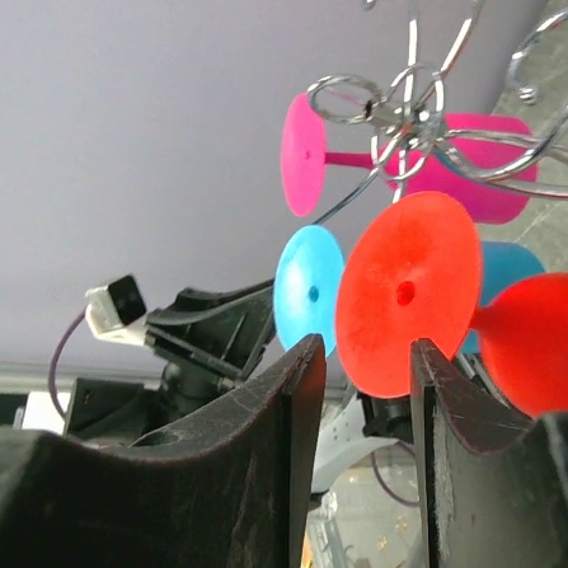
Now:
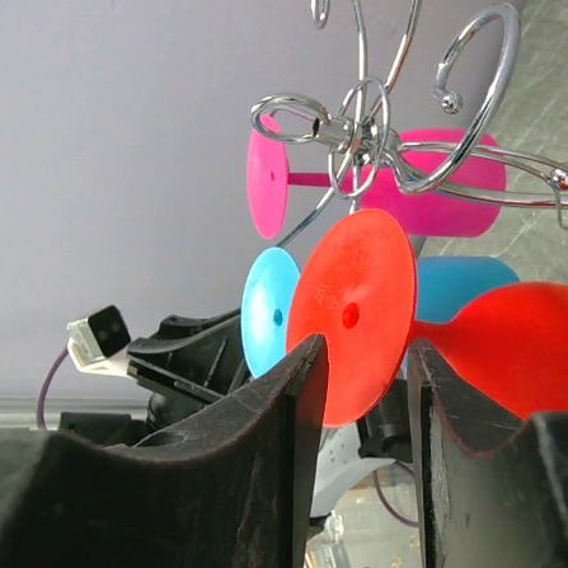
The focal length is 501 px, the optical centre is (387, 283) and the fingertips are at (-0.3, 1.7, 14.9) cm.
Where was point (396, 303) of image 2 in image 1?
[457, 282]
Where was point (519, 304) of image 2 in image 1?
[558, 292]
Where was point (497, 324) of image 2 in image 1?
[538, 311]
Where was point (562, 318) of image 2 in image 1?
out of view
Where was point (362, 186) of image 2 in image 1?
[411, 169]
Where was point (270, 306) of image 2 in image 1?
[305, 283]
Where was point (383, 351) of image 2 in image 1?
[441, 327]
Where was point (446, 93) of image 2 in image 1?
[524, 85]
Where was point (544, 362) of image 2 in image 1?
out of view
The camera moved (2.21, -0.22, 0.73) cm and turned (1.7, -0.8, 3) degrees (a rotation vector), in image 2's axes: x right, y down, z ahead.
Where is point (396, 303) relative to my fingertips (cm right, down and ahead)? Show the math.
Match in image 1: (457, 282)
Lens distortion: small
Without the rotation = (457, 282) rotated by (-1.7, 0.8, -3) degrees = (464, 293)
Parallax in x = 464 − 396 = 68 px
Pixels from centre = 464 − 387 = 77 px
Depth = (focal length × move right − pixels from centre × move ahead) / parallax = (501 × 2.21 − 77 × 0.73) / 68 = (1107.21 − 56.21) / 68 = 1051 / 68 = 15.5 cm
Right of the camera = (x − centre x) × depth / focal length = (396 − 387) × 15.5 / 501 = 0.3 cm
Down from the camera = (y − centre y) × depth / focal length = (303 − 283) × 15.5 / 501 = 0.6 cm
Offset = (right, down, depth) − fingertips = (0.3, 0.6, 15.5) − (-0.3, 1.7, 14.9) = (0.6, -1.1, 0.6) cm
Is that point where the fingertips would close? maybe
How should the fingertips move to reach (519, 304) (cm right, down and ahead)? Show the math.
Match in image 1: (558, 292)
Lens distortion: small
Without the rotation = (558, 292) rotated by (-1.7, 0.8, -3) degrees = (567, 298)
Parallax in x = 567 − 519 = 48 px
Pixels from centre = 567 − 387 = 180 px
Depth = (focal length × move right − pixels from centre × move ahead) / parallax = (501 × 2.21 − 180 × 0.73) / 48 = (1107.21 − 131.4) / 48 = 975.81 / 48 = 20.3 cm
Right of the camera = (x − centre x) × depth / focal length = (519 − 387) × 20.3 / 501 = 5.3 cm
Down from the camera = (y − centre y) × depth / focal length = (304 − 283) × 20.3 / 501 = 0.9 cm
Offset = (right, down, depth) − fingertips = (5.3, 0.9, 20.3) − (-0.3, 1.7, 14.9) = (5.6, -0.8, 5.4) cm
Is that point where the fingertips would close? no
